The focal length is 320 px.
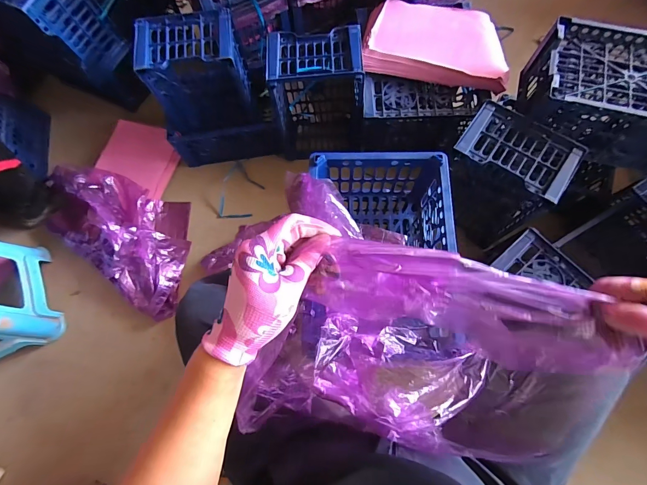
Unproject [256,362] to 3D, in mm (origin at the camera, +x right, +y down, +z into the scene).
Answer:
(-93, 167, 445)

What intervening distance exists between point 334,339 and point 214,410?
19.2 centimetres

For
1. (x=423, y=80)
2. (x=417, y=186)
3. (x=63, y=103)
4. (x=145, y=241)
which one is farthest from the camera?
(x=63, y=103)

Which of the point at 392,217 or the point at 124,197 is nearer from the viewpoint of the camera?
the point at 392,217

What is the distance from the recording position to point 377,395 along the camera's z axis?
0.425m

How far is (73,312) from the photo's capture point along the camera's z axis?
39.33 inches

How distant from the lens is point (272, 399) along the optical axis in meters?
0.458

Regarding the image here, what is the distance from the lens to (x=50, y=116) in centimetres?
120.2

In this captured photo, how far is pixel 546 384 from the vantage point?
381mm

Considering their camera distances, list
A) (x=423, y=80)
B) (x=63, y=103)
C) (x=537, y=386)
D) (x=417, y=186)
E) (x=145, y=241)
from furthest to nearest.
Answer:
(x=63, y=103), (x=145, y=241), (x=423, y=80), (x=417, y=186), (x=537, y=386)

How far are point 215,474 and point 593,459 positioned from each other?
3.104 ft

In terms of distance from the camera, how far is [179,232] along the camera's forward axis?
1042mm

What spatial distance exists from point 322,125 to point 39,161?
980 millimetres

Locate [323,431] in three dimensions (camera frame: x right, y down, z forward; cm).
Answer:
(-0.1, 26.1, 44.0)

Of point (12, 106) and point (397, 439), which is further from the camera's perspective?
point (12, 106)

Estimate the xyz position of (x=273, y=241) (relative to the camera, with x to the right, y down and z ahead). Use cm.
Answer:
(-4.0, 0.0, 25.4)

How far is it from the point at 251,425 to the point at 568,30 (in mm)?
1039

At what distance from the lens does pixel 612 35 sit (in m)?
0.731

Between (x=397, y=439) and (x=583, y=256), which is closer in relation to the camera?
(x=397, y=439)

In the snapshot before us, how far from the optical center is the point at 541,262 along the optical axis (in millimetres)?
732

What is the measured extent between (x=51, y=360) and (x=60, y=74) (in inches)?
40.49

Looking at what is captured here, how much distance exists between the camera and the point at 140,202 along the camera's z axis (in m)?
0.995

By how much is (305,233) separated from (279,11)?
0.970 metres
